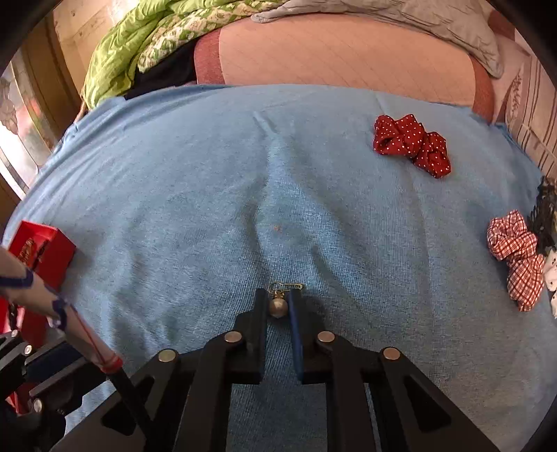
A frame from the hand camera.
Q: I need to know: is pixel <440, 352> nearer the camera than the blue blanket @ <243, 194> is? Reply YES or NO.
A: YES
